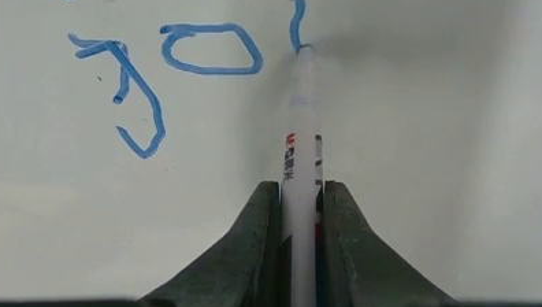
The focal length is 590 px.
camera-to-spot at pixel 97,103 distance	200 millimeters
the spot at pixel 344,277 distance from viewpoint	85 millimeters
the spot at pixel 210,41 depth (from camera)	179 millimeters
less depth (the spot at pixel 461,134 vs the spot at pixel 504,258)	The spot at pixel 461,134
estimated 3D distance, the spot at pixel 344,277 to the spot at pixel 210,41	111 millimeters
